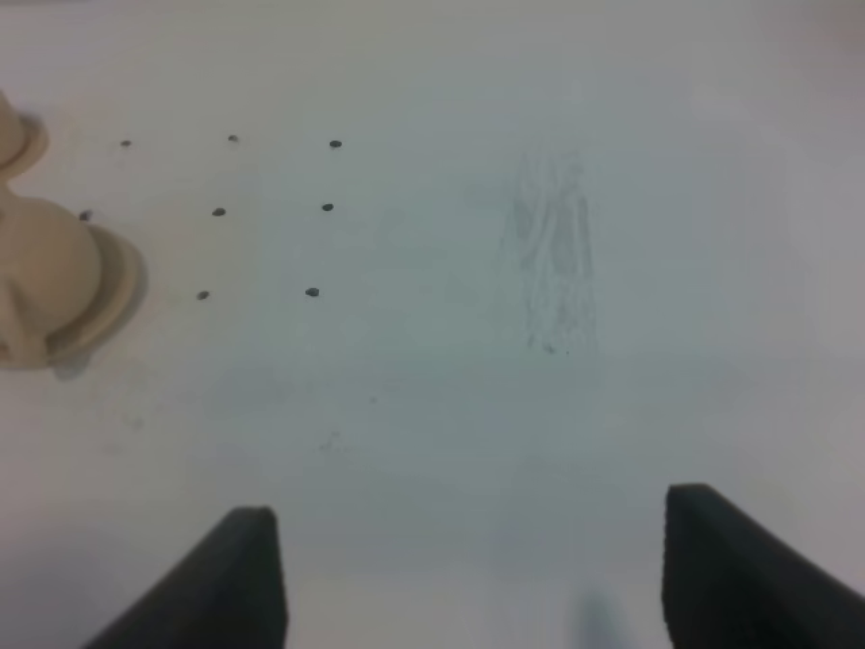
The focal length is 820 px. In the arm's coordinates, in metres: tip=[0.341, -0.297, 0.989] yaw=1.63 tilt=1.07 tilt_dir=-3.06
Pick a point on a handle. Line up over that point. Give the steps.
Handle: at (25, 345)
Where the gripper would land: below the image
Gap right in the image ~ -0.218 m
Gap up in the image ~ 0.216 m
Image right, in the arm's axes = (cos(yaw), sin(yaw)) = (cos(1.63), sin(1.63)) = (-0.059, 0.998)
Image up, in the arm's axes = (-sin(yaw), cos(yaw)) = (-0.998, -0.059)
Move = gap right * image right + gap up * image up = -0.218 * (-0.059, 0.998) + 0.216 * (-0.998, -0.059) = (-0.203, -0.230) m
Goal = tip + move = (0.341, -0.297) + (-0.203, -0.230) = (0.138, -0.527) m
Length of the move = sqrt((-0.203)**2 + (-0.230)**2) = 0.307 m
Lined up before moving (within 0.02 m)? 0.307 >= 0.02, so no
